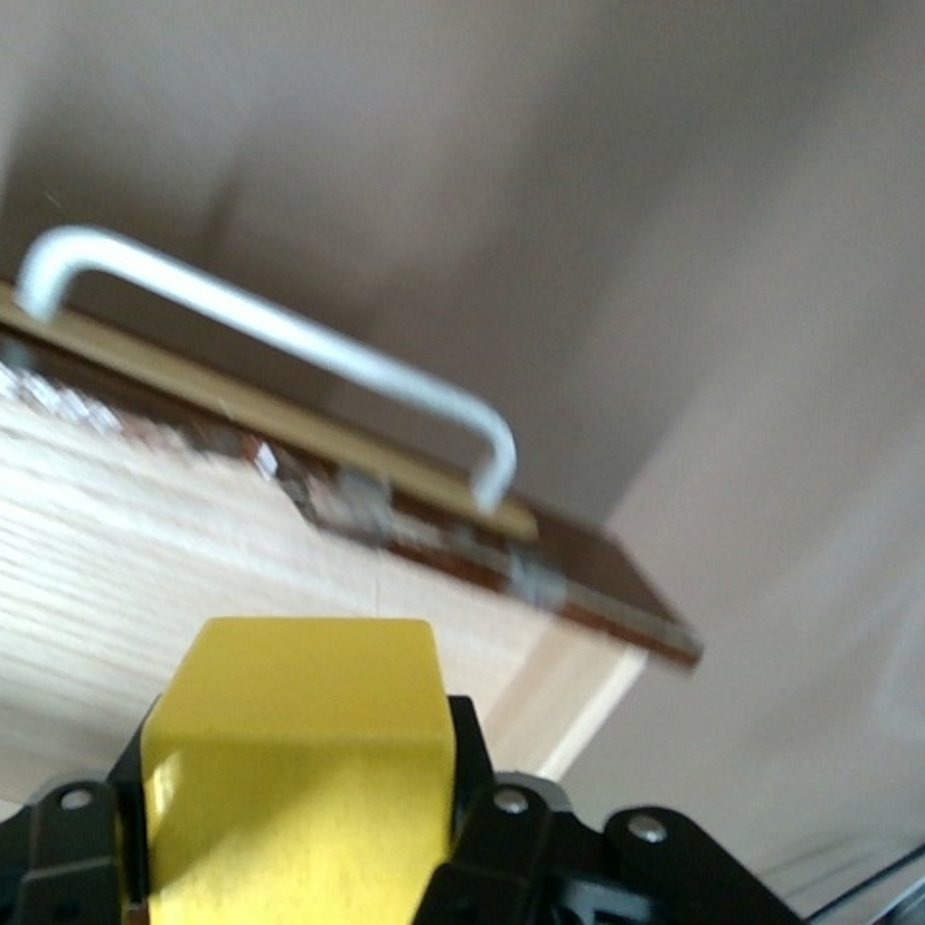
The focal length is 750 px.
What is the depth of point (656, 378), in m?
0.392
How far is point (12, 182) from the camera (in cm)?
33.7
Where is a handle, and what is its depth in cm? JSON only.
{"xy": [64, 251], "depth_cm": 23.4}
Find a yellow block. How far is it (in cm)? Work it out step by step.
Position in the image: (299, 746)
Opposite edges: (145, 771), (451, 771)
Size in the image = 451 − 145 = 306 px
Real size ≈ 4.9 cm
Distance = focal length × real size ÷ size in the image = 750 × 4.9 ÷ 306 = 12.0 cm
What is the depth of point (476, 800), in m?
0.116
